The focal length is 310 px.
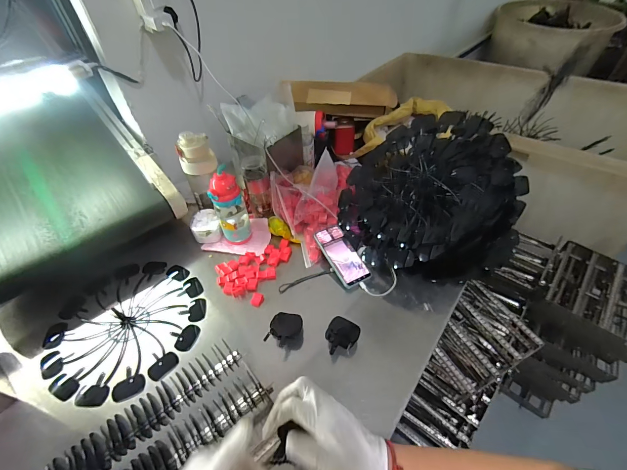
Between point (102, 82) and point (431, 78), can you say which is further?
point (431, 78)

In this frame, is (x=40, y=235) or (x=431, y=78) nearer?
(x=40, y=235)

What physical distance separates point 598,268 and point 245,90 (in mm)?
1743

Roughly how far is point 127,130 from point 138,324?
566mm

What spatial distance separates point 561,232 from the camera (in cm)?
121.9

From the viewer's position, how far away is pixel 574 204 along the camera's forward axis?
112.8 cm

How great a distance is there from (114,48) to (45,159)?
341 mm

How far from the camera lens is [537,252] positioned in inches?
44.53

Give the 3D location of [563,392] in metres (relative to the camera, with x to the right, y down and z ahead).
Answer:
(0.924, 0.584, 1.139)

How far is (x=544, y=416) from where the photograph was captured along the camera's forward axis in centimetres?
120.8

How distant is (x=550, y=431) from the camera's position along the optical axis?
1.19 meters

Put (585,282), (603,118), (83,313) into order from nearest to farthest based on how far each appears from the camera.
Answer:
1. (83,313)
2. (585,282)
3. (603,118)

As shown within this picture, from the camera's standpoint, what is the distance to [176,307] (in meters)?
0.73

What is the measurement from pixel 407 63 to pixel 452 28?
582mm

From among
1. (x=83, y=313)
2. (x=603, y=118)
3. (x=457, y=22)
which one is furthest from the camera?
(x=457, y=22)

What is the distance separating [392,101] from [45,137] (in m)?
1.03

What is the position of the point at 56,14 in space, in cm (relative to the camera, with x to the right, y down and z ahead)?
(-59.4, -51.0, 72.2)

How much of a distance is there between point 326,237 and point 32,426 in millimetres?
673

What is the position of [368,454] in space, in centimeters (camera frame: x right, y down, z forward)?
(5.7, 23.0, 32.3)

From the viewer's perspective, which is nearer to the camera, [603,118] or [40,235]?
[40,235]

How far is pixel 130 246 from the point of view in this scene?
0.79 metres

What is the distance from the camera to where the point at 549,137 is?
142.9 cm

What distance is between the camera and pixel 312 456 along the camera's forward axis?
29.3cm
